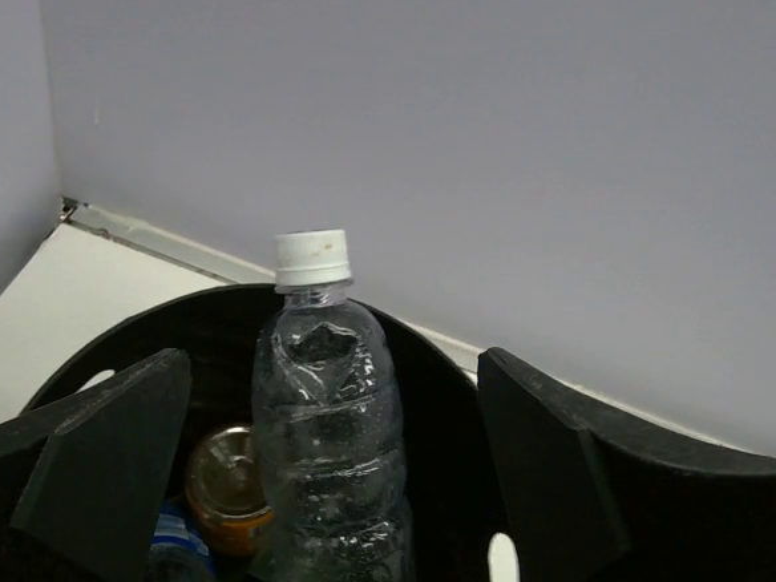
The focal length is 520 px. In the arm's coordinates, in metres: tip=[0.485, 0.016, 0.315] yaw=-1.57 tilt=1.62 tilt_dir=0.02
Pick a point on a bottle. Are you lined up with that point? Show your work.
Bottle: pixel (328, 421)
Where the gripper would land if lowered vertically: (269, 473)
Offset right in the image ≈ 0.015 m
Offset up in the image ≈ 0.011 m
Image right, in the arm's axes = (cos(yaw), sin(yaw)) = (cos(-1.57), sin(-1.57)) = (0.001, -1.000)
Image up, in the arm's axes = (-sin(yaw), cos(yaw)) = (1.000, 0.001)
Move = offset right × image right + offset up × image up = 0.015 × (0.001, -1.000) + 0.011 × (1.000, 0.001) = (0.011, -0.015) m
Target = tip + move = (0.485, 0.016) + (0.011, -0.015) = (0.496, 0.001) m
Distance to move = √(0.011² + (-0.015)²) = 0.019 m
Lined up (within 0.02 m)? 0.019 < 0.02, so yes
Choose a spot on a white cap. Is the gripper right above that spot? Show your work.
White cap: pixel (314, 255)
Where the gripper would land if lowered vertically: (269, 473)
Offset right in the image ≈ -0.003 m
Offset up in the image ≈ 0.063 m
Image right, in the arm's axes = (cos(yaw), sin(yaw)) = (cos(-1.57), sin(-1.57)) = (0.001, -1.000)
Image up, in the arm's axes = (-sin(yaw), cos(yaw)) = (1.000, 0.001)
Move = offset right × image right + offset up × image up = -0.003 × (0.001, -1.000) + 0.063 × (1.000, 0.001) = (0.063, 0.003) m
Target = tip + move = (0.485, 0.016) + (0.063, 0.003) = (0.548, 0.019) m
Distance to move = √(0.063² + 0.003²) = 0.063 m
Lined up (within 0.02 m)? 0.063 ≥ 0.02, so no
